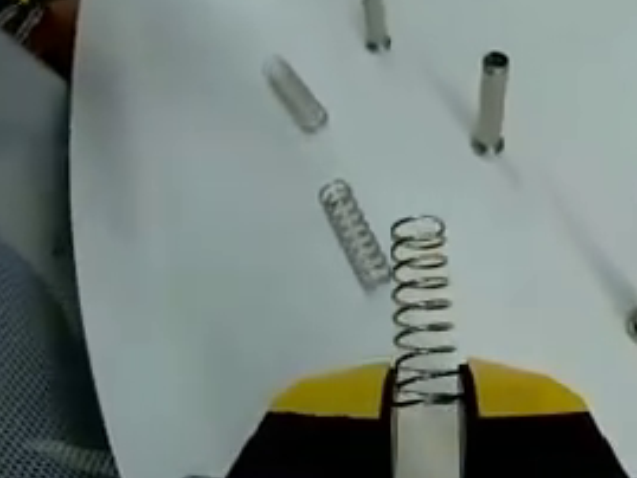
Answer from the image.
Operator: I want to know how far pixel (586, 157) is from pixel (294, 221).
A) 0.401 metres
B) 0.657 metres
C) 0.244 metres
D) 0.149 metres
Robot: D
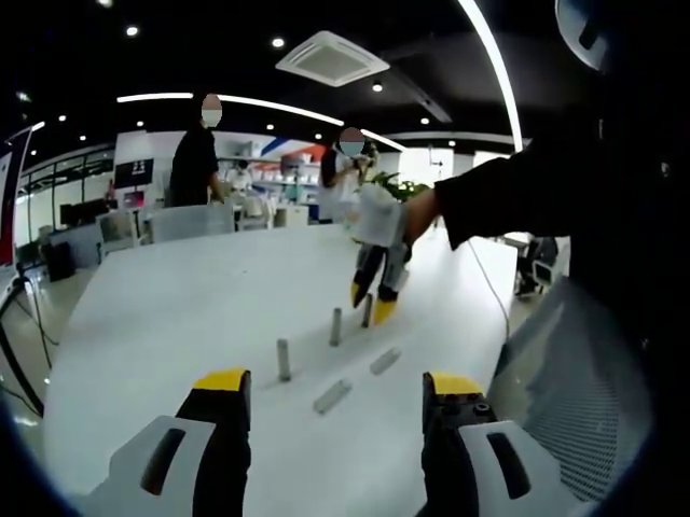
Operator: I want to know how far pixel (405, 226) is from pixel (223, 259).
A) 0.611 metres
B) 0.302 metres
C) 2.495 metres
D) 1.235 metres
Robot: A
